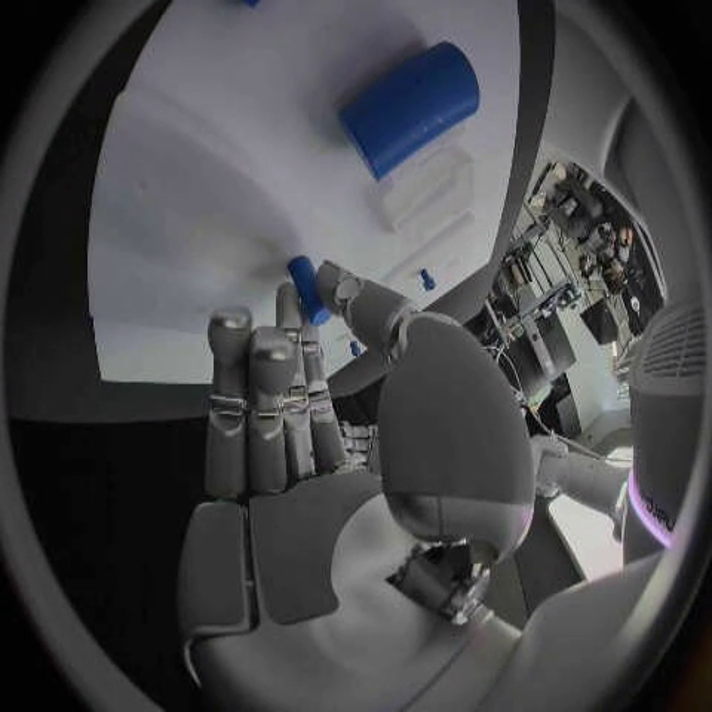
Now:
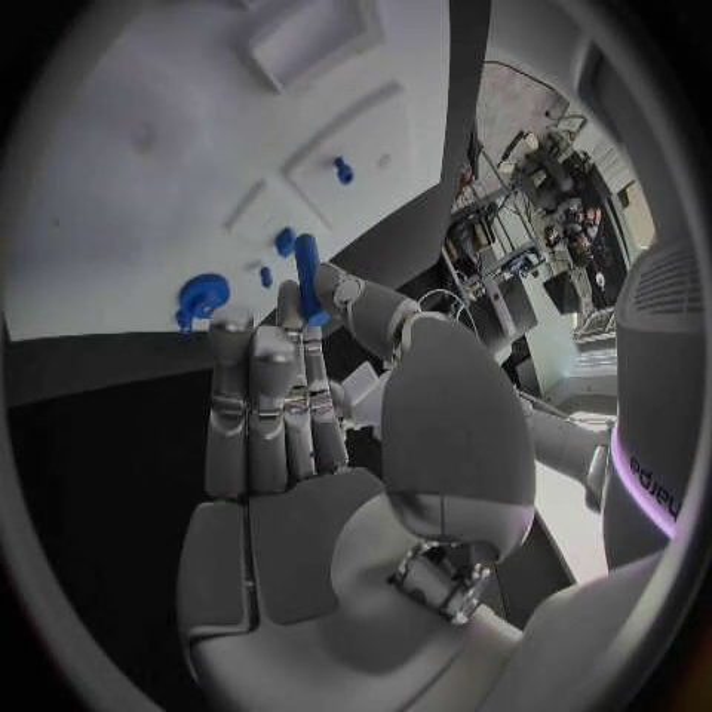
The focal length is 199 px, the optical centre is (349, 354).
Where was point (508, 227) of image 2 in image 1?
[544, 264]
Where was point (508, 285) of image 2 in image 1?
[546, 323]
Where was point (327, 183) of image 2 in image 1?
[410, 284]
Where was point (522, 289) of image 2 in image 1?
[559, 325]
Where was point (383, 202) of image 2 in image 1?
[445, 286]
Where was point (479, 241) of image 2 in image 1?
[516, 280]
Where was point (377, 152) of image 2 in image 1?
[448, 259]
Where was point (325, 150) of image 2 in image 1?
[415, 265]
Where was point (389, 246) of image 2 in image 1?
[443, 312]
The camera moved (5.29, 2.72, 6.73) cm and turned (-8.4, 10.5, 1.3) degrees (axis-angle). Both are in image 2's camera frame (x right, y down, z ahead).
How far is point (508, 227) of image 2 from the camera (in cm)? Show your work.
In image 1: (544, 264)
Lens distortion: too large to triangulate
Estimated depth ≈ 207.5 cm
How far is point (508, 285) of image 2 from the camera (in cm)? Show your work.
In image 1: (546, 323)
Lens distortion: too large to triangulate
Estimated depth ≈ 105.2 cm
